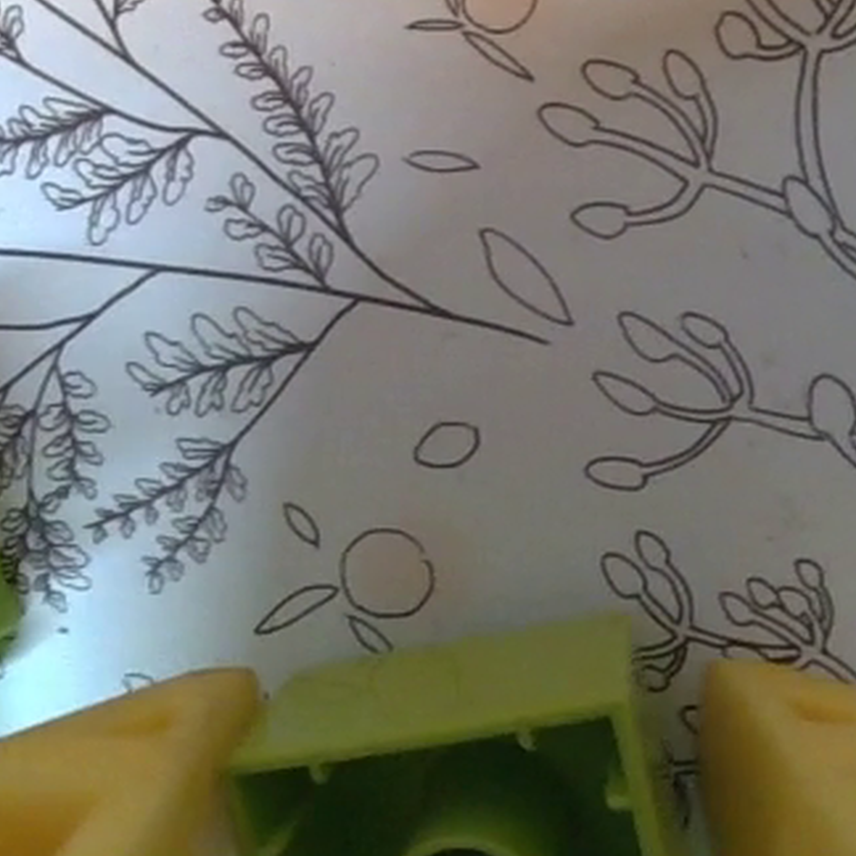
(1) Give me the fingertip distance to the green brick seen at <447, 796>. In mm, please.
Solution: I'd put it at 11 millimeters.
